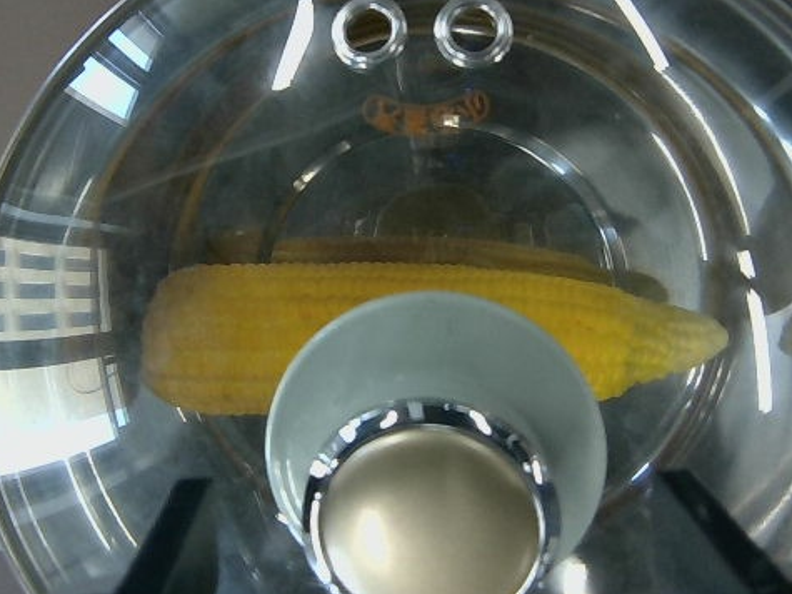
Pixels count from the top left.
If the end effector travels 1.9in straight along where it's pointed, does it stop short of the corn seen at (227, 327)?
yes
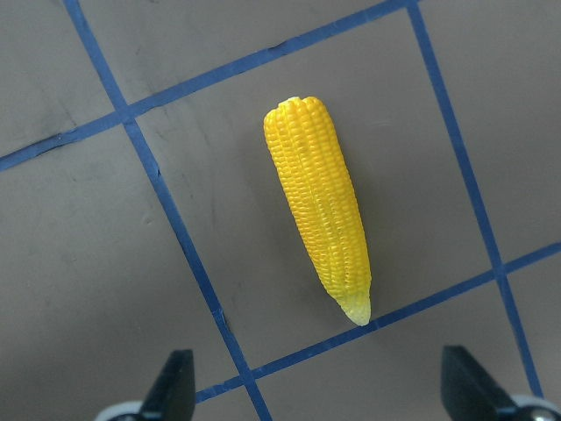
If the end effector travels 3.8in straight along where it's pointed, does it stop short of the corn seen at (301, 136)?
yes
